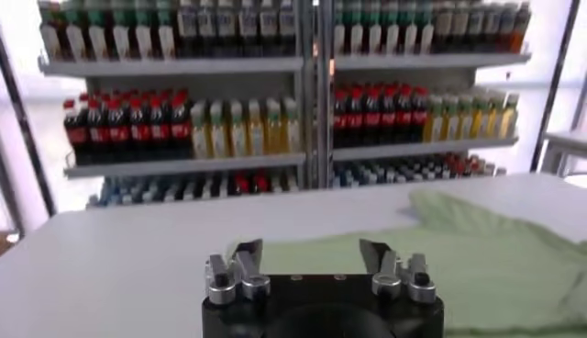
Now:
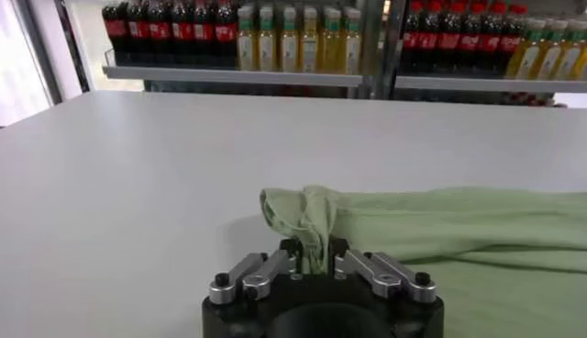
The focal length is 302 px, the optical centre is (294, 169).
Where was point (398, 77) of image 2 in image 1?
[335, 152]
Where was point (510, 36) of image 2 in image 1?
[418, 111]
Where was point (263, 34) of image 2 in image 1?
[214, 128]
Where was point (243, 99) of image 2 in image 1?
[198, 205]
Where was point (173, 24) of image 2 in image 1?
[132, 127]
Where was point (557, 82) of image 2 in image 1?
[462, 142]
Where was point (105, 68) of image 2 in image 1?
[65, 170]
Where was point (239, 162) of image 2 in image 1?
[196, 273]
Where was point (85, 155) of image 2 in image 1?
[64, 286]
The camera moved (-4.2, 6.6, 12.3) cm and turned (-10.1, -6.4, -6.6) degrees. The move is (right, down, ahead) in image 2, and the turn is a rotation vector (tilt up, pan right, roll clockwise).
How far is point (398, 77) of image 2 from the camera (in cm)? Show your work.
In image 1: (335, 152)
Lens distortion: small
Corrected for the turn = (335, 152) rotated by (10.1, 6.4, 6.6) degrees = (376, 104)
Disparity in y = 104 − 77 = 27 px
Pixels from centre = 104 − 169 = -65 px
Depth = (focal length × move down − pixels from centre × move ahead) ÷ disparity = (302 × 6.6 − (-65) × 12.3) ÷ 27 = (1993.2 − (-799.5)) ÷ 27 = 2792.7 ÷ 27 = 103.4 cm
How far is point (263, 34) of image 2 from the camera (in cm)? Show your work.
In image 1: (214, 128)
Lens distortion: small
Corrected for the turn = (214, 128) rotated by (10.1, 6.4, 6.6) degrees = (255, 66)
Disparity in y = 66 − 34 = 32 px
Pixels from centre = 66 − 169 = -103 px
Depth = (focal length × move down − pixels from centre × move ahead) ÷ disparity = (302 × 6.6 − (-103) × 12.3) ÷ 32 = (1993.2 − (-1266.9)) ÷ 32 = 3260.1 ÷ 32 = 101.9 cm
